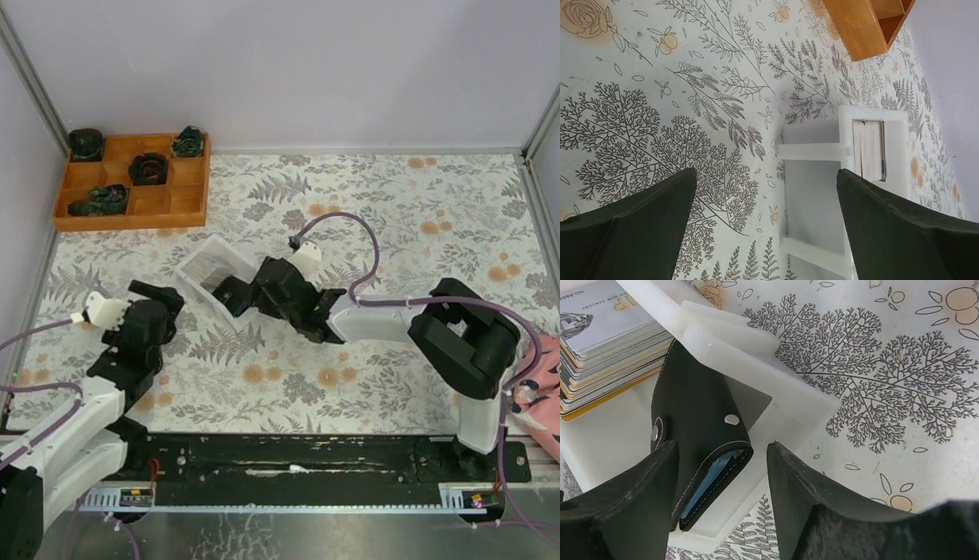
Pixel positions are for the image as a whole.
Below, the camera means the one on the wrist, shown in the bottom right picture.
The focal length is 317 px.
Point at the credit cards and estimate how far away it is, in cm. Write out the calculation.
Location: (598, 330)
Edges: (566, 291), (621, 391)
Apparent span = √((621 - 566)² + (391 - 291)²) = 114 px
Real span ≈ 6.9 cm
Distance = focal length · real span / apparent span = 317 · 6.9 / 114 = 19.2 cm
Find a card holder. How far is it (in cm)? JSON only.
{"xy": [700, 414], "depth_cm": 15.9}
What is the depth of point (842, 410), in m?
0.17
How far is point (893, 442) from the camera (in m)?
0.15
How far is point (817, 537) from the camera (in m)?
0.07
